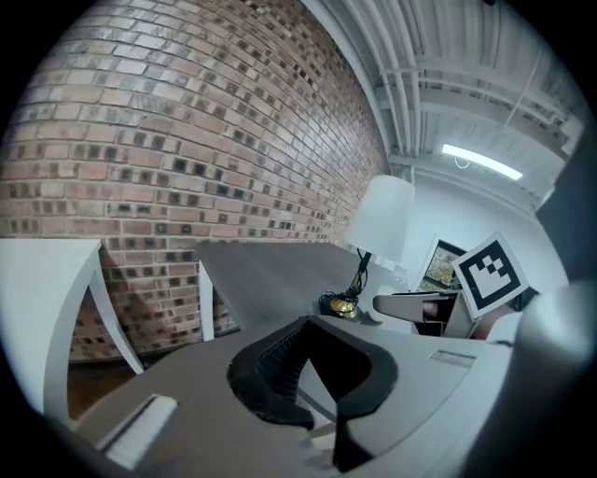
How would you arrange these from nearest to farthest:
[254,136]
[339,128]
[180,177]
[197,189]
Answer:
[180,177] → [197,189] → [254,136] → [339,128]

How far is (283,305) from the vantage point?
0.350 metres

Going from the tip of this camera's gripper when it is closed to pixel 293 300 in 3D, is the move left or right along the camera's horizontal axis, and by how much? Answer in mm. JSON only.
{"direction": "left", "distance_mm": 33}

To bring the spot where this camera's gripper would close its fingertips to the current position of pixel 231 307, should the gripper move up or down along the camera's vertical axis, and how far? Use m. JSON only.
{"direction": "down", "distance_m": 0.102}

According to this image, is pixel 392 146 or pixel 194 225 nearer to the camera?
pixel 194 225

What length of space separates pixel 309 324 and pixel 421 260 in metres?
3.237

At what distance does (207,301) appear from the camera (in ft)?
1.901

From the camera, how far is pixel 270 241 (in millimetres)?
851

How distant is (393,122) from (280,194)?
7.499 ft

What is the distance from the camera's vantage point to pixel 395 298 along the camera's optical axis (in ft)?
0.504

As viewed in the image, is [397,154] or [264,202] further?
[397,154]

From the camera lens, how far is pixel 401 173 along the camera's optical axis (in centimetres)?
222.9

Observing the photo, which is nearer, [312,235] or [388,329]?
[388,329]

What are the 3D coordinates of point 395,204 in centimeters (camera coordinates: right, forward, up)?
(19.2, 25.5, 7.3)

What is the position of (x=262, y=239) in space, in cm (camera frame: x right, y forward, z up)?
(-22.8, 79.6, 0.5)

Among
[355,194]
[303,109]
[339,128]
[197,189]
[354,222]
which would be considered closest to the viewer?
[354,222]

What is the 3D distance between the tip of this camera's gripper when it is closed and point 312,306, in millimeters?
306

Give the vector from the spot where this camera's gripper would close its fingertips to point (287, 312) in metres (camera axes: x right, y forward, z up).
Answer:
(-0.044, 0.223, -0.129)

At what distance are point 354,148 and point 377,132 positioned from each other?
75.4cm

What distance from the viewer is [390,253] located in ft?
0.869

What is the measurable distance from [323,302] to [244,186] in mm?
581

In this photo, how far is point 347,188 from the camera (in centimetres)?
133.1

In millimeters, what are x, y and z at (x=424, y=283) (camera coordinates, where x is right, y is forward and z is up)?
(2540, 2296, -891)

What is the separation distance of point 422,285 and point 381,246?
10.628 ft

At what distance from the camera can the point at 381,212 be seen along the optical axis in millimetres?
266

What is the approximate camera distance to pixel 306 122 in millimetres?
687

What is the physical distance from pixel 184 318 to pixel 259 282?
584 mm
